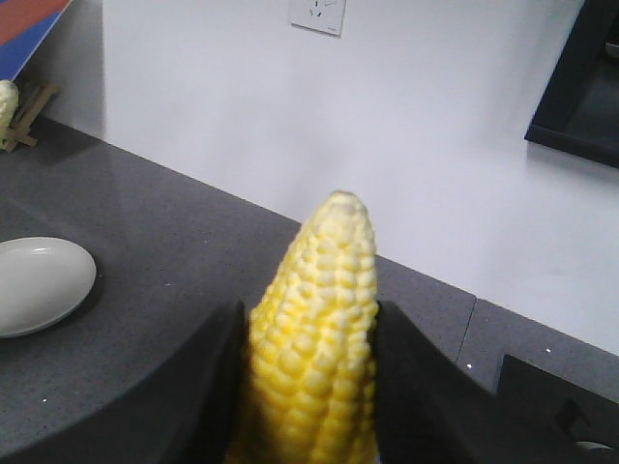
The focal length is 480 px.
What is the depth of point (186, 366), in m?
0.084
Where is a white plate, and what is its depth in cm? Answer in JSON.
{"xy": [48, 273], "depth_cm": 73.0}
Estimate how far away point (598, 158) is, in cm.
58.1
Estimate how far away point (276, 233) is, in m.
0.902
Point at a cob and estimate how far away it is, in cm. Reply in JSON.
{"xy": [306, 410], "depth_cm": 10.1}
